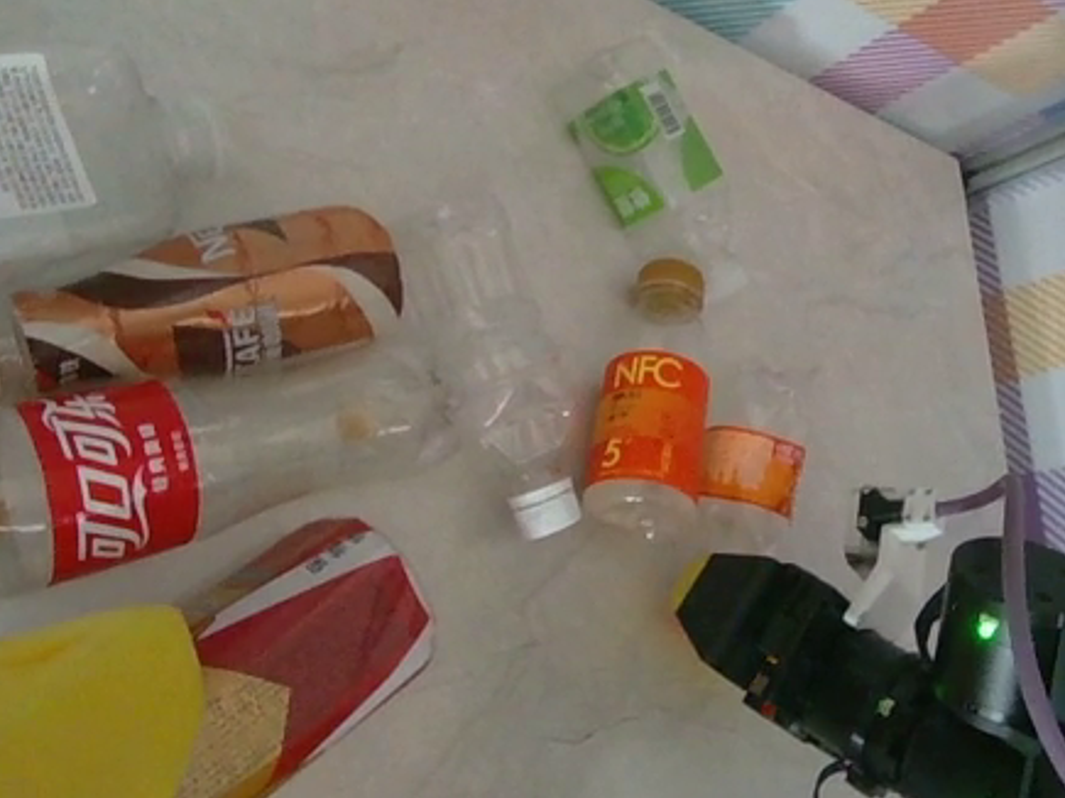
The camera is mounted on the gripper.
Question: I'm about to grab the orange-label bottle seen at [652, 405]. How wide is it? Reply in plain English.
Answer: Best guess: 2.2 inches.

